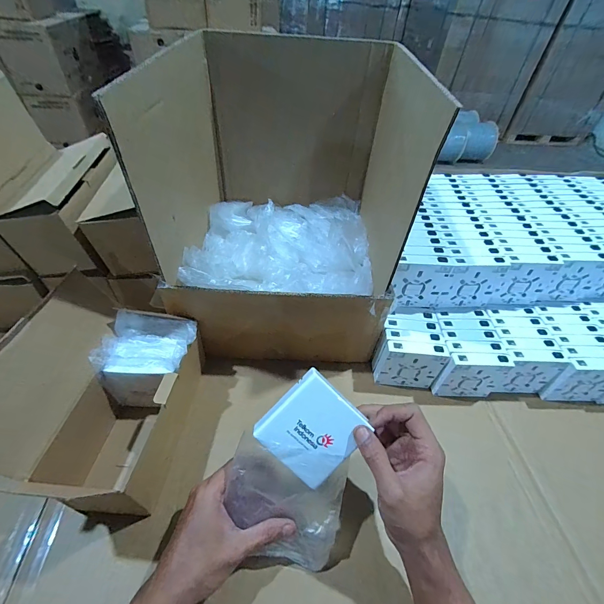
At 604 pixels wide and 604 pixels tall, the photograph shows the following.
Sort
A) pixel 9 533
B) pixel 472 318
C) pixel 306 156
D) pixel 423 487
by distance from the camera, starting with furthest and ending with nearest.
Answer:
pixel 306 156, pixel 472 318, pixel 9 533, pixel 423 487

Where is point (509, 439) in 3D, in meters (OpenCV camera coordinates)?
(0.294, 0.195, 0.449)

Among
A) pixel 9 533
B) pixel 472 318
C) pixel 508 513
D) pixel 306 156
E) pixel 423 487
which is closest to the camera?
pixel 423 487

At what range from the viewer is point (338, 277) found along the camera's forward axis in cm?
51.1

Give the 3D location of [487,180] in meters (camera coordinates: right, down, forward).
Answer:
(0.369, -0.243, 0.631)

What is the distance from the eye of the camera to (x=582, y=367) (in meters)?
0.44

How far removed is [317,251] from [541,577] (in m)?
0.48

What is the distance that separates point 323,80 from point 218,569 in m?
0.63

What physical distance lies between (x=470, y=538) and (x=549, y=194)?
59.8 cm

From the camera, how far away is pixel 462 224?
1.692 feet

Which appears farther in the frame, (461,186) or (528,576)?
(461,186)

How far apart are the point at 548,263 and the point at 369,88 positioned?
381 mm

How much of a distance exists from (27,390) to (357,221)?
0.52 m

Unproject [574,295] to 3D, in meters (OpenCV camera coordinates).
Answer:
(0.446, -0.011, 0.519)

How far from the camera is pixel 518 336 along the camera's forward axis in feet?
1.55

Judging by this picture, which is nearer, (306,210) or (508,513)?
(508,513)

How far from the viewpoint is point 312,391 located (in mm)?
303

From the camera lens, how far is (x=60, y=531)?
0.34m

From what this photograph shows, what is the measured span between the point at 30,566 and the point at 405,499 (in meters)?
0.38

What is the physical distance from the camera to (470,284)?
0.47m

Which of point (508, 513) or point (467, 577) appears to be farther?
point (508, 513)

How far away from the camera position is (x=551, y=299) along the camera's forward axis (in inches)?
20.59

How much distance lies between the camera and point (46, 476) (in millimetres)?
311
